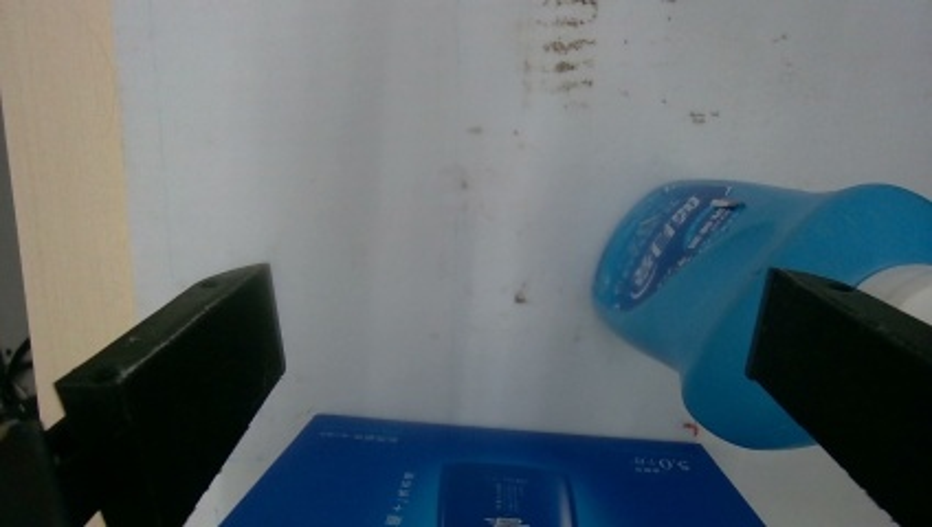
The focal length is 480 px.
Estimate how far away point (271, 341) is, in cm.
9.3
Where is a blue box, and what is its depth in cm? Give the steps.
Location: (376, 473)
Edges: (269, 471), (719, 471)
Apparent span = 719 - 269 = 450 px
Real span ≈ 24.3 cm
Depth = focal length × real span / apparent span = 480 × 24.3 / 450 = 25.9 cm
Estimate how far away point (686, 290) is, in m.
0.16
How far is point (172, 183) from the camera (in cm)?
28.9
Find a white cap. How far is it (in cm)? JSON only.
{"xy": [902, 284], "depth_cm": 9.9}
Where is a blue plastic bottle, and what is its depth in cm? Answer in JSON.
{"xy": [706, 233], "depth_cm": 17.1}
